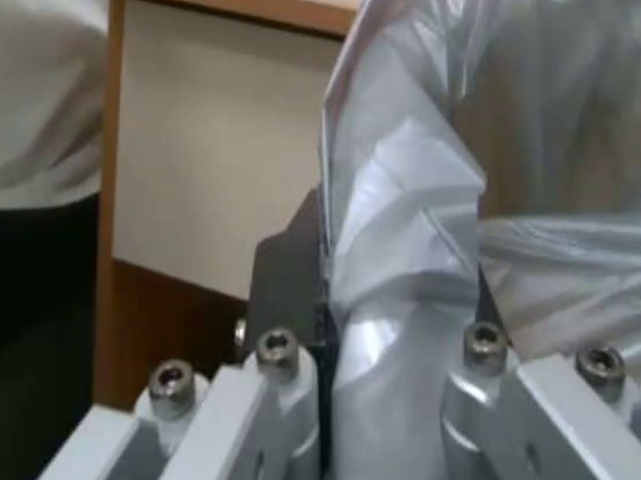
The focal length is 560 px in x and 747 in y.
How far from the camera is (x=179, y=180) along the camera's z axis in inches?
15.84

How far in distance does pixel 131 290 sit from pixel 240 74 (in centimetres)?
18.0

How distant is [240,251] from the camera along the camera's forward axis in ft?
1.323

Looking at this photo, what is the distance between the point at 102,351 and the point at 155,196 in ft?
0.387

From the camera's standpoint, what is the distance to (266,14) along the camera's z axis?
33.9 cm

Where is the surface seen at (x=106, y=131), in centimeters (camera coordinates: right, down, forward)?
(-15.9, -6.0, 40.8)

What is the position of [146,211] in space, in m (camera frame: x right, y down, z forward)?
(-0.130, -0.016, 0.415)

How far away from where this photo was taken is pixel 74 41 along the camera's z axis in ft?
1.426

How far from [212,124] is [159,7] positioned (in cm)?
7.1

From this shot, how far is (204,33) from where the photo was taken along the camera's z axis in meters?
0.371

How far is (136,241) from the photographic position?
42.3 centimetres

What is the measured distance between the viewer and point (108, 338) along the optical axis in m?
0.452

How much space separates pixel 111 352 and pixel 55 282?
0.078 metres

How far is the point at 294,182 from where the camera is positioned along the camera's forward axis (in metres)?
0.376

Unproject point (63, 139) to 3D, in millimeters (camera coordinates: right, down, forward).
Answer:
(-204, -60, 436)

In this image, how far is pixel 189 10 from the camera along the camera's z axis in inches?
14.44

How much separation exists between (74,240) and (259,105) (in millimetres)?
226

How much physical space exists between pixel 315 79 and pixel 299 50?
0.017 m
